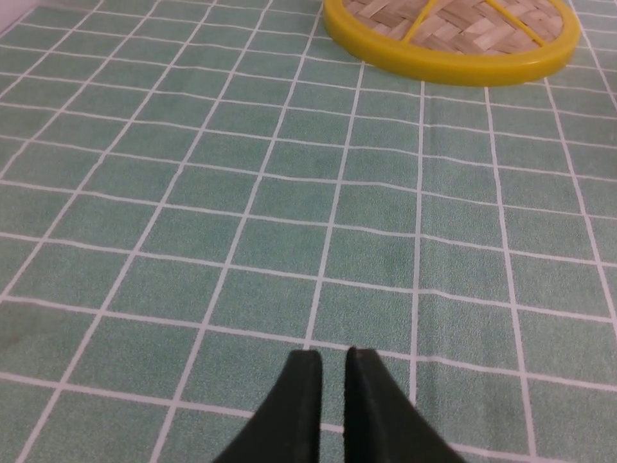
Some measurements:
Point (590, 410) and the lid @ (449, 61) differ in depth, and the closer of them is point (590, 410).
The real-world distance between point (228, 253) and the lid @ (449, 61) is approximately 25 cm.
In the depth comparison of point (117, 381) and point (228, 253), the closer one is point (117, 381).
